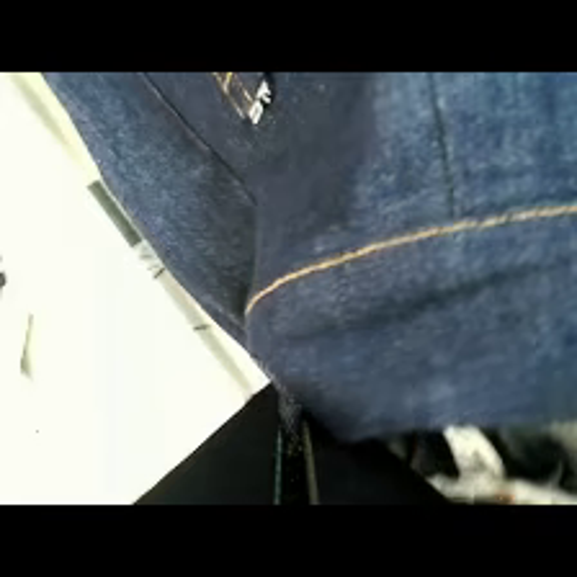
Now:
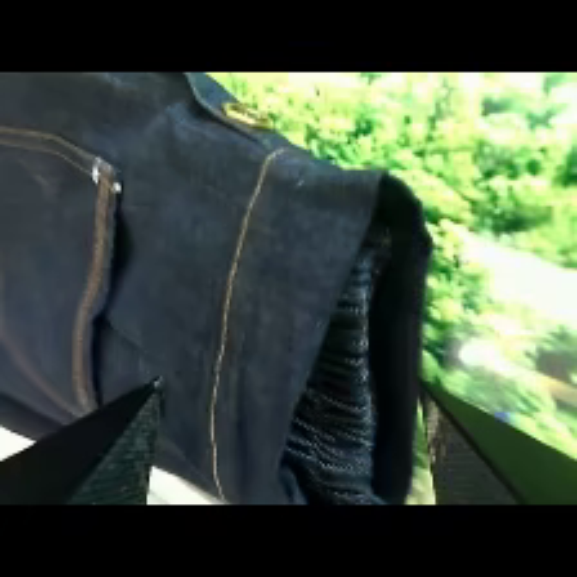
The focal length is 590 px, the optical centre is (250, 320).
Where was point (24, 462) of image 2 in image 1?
on the gripper
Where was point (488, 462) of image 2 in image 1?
on the gripper
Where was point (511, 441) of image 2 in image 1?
on the gripper
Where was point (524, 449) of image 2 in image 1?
on the gripper
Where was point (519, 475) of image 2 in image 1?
on the gripper
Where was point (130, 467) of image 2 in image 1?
on the gripper
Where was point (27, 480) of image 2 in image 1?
on the gripper
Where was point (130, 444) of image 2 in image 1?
on the gripper
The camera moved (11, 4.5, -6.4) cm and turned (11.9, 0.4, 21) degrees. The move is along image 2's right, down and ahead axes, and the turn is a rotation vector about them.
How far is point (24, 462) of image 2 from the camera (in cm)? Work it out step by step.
Same point in image 1: it moves with the camera, so can't triangulate
Depth ≈ 11.9 cm
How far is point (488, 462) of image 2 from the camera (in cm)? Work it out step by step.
Same point in image 1: it moves with the camera, so can't triangulate
Depth ≈ 12.9 cm
